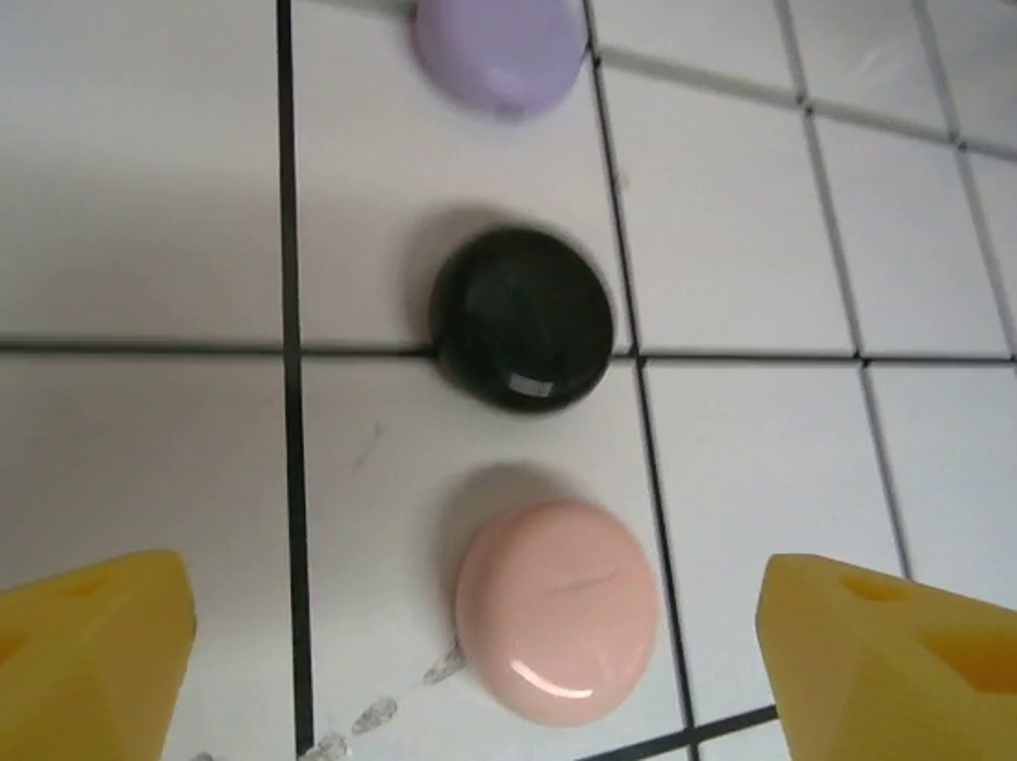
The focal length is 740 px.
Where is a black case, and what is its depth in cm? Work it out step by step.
Location: (525, 319)
Opposite edges: (522, 226), (522, 411)
Size in the image = 411 - 226 = 185 px
Actual size ≈ 4.7 cm
Distance = focal length × actual size / size in the image = 740 × 4.7 / 185 = 18.8 cm
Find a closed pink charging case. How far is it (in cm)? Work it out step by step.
Location: (556, 610)
Opposite edges: (484, 525), (630, 693)
Size in the image = √((630 - 484)² + (693 - 525)²) = 223 px
Actual size ≈ 4.9 cm
Distance = focal length × actual size / size in the image = 740 × 4.9 / 223 = 16.3 cm
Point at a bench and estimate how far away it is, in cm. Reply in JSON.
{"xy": [80, 150], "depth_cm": 15.9}
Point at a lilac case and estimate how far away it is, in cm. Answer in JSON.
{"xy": [501, 30], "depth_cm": 19.5}
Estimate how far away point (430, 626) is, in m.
0.165
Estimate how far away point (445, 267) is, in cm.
17.8
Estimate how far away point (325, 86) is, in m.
0.190
